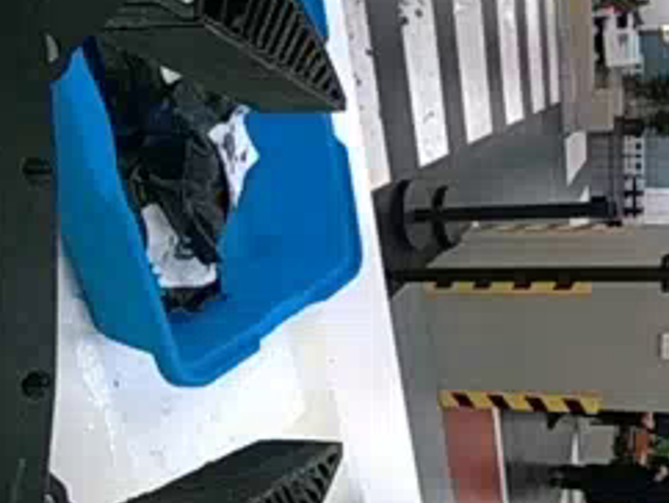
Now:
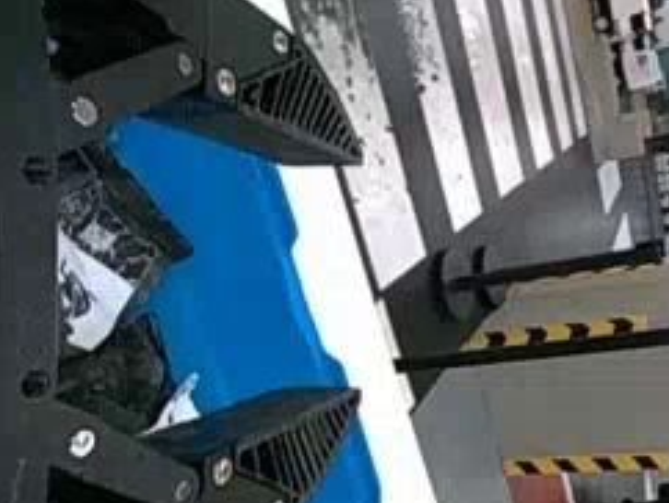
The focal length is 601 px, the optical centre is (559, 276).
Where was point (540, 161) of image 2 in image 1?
[510, 118]
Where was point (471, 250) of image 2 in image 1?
[433, 186]
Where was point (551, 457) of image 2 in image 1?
[486, 392]
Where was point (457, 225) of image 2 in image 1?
[423, 160]
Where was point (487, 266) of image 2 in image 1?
[447, 204]
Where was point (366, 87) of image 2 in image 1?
[351, 7]
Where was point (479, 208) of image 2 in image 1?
[446, 149]
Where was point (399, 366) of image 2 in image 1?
hidden
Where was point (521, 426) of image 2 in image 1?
[461, 360]
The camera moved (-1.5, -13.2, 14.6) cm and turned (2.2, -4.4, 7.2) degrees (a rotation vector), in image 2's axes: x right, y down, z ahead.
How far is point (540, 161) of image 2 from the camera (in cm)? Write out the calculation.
Same point in image 1: (510, 118)
Lens distortion: small
Without the rotation = (510, 118) rotated by (-2.2, 4.4, -7.2) degrees = (539, 147)
Parallax in y = 147 - 161 = -14 px
Pixels from centre = 147 - 276 = -129 px
Depth = (focal length * move down - pixels from centre * move ahead) / parallax = (601 * (-13.2) - (-129) * 14.6) / (-14) = (-7933.2 - (-1883.4)) / (-14) = -6049.8 / (-14) = 432.1 cm
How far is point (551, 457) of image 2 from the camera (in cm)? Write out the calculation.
Same point in image 1: (486, 392)
Lens distortion: small
Without the rotation = (486, 392) rotated by (-2.2, 4.4, -7.2) degrees = (549, 421)
Parallax in y = 421 - 457 = -36 px
Pixels from centre = 421 - 276 = 145 px
Depth = (focal length * move down - pixels from centre * move ahead) / parallax = (601 * (-13.2) - 145 * 14.6) / (-36) = (-7933.2 - 2117) / (-36) = -10050.2 / (-36) = 279.2 cm
